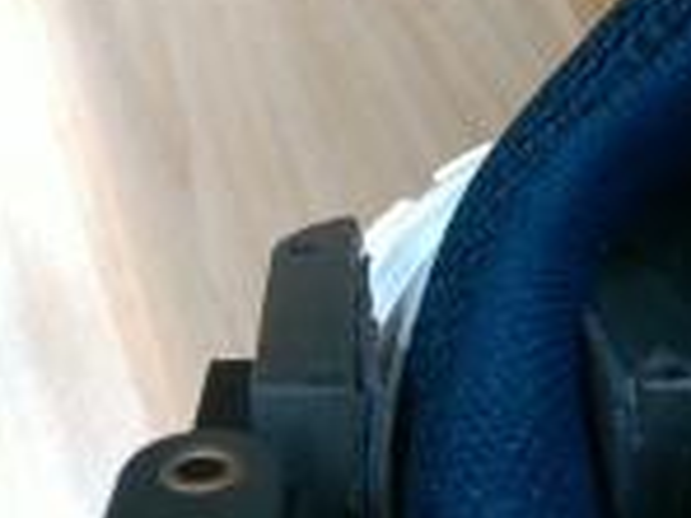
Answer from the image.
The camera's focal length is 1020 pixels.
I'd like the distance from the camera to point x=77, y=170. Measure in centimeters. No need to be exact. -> I'd say 36 cm.
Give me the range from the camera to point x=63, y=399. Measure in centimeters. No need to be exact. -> Roughly 35 cm from the viewpoint.
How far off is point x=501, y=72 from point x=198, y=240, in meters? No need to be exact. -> They're about 0.13 m apart.
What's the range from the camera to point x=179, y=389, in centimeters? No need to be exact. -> 35 cm, roughly.
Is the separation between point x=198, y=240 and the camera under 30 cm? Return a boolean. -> false
